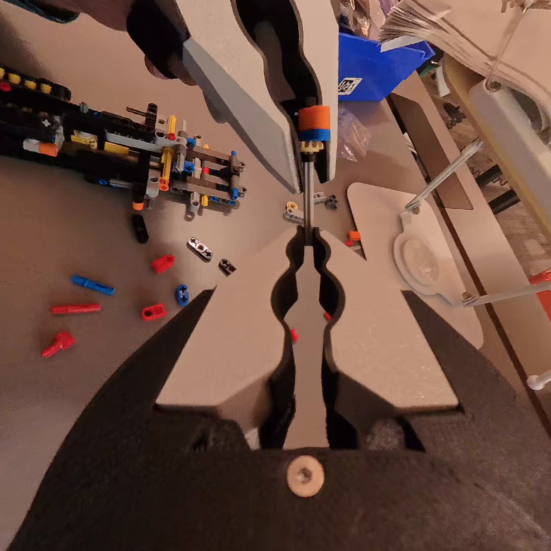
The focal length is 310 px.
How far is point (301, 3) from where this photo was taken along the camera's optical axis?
4.61 inches

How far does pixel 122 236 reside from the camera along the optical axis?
239mm

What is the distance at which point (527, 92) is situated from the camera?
0.199 metres

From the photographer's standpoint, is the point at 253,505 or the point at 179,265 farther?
the point at 179,265

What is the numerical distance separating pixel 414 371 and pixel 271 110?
10.1 cm

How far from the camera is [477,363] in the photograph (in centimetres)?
6.9

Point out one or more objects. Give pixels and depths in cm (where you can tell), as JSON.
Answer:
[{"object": "clear stand", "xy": [420, 251]}, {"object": "small sub-assembly", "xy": [313, 126], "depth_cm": 11.6}, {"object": "tabletop", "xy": [18, 251], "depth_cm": 20.9}, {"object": "open instruction booklet", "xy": [540, 21], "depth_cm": 21.5}, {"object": "grey axle", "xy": [309, 194], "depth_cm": 13.1}, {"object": "large partly built model", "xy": [90, 146], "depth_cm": 24.8}]

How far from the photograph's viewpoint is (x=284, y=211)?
0.317 m

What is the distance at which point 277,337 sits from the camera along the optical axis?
8.0 cm

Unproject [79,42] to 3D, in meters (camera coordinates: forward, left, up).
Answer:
(0.289, 0.171, 0.209)

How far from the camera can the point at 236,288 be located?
0.097 metres

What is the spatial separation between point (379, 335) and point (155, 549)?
57 mm

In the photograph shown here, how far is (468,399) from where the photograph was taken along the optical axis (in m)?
0.062

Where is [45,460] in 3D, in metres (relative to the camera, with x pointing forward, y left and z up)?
(0.179, 0.115, -0.094)

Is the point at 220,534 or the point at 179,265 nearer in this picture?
the point at 220,534

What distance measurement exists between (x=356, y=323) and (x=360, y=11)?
41.7 cm

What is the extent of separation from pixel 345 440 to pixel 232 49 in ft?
0.860
